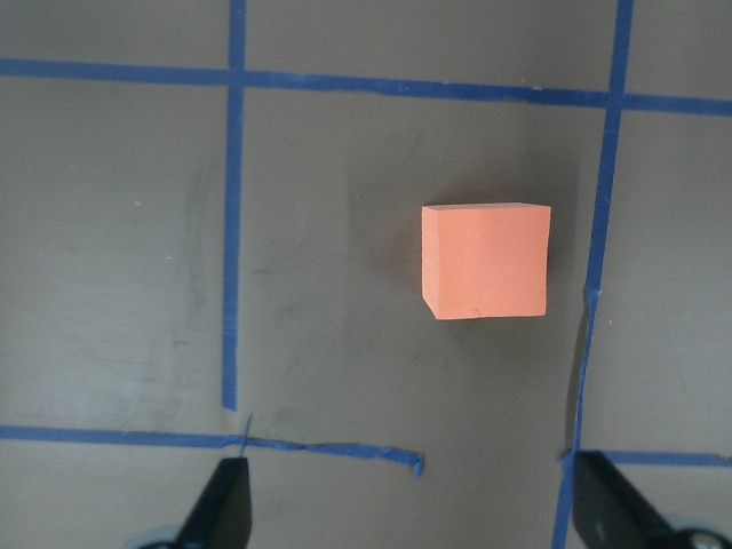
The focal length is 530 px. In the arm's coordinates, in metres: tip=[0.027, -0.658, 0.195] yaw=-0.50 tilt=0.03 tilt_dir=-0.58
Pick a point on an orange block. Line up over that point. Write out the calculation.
Orange block: pixel (484, 251)
Where the gripper would land: (380, 332)
Offset right in the picture ~ 0.055 m
Offset up in the picture ~ 0.056 m
Picture right, in the arm's axes = (cos(yaw), sin(yaw)) = (cos(-0.50), sin(-0.50)) = (0.878, -0.479)
Picture up, in the arm's axes = (-sin(yaw), cos(yaw)) = (0.479, 0.878)
Move = offset right * picture right + offset up * picture up = 0.055 * (0.878, -0.479) + 0.056 * (0.479, 0.878) = (0.075, 0.023) m
Goal = tip + move = (0.027, -0.658) + (0.075, 0.023) = (0.102, -0.635) m
Distance to move = sqrt(0.075**2 + 0.023**2) = 0.078 m
Lined up before moving (within 0.02 m)? 0.078 >= 0.02, so no
